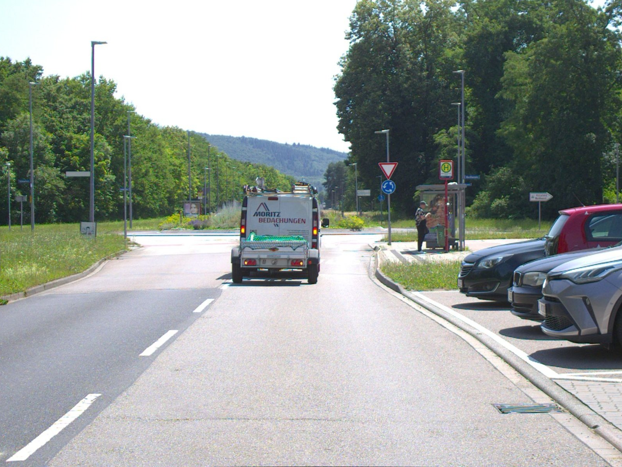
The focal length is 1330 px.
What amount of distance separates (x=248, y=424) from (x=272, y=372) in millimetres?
3184

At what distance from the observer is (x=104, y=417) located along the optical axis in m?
9.97

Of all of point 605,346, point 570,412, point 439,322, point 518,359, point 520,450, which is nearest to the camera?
point 520,450

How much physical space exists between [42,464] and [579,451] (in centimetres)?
344

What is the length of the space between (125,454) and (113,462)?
0.94 feet

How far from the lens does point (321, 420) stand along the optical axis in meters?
9.91

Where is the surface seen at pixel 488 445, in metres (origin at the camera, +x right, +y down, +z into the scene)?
(1.18, 1.39, 8.85)

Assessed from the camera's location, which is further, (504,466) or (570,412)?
(570,412)

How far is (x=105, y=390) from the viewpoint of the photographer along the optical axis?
37.7 ft

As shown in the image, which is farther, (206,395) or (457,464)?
(206,395)

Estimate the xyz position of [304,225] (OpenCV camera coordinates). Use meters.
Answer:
(-0.15, -0.17, 30.39)

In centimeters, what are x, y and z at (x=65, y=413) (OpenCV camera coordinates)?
(-189, 137, 1026)

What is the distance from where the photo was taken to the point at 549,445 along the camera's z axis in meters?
8.91

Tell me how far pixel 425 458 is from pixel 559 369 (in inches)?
174

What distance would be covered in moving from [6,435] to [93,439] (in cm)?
65

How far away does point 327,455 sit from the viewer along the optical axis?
832 centimetres

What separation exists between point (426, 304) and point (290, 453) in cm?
1352

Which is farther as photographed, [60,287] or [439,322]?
[60,287]

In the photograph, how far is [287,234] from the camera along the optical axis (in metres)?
30.4

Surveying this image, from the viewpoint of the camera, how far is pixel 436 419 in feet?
33.0

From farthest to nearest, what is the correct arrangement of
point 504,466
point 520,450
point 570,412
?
1. point 570,412
2. point 520,450
3. point 504,466

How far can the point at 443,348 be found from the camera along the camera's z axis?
1483 centimetres

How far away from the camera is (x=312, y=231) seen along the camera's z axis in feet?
99.8
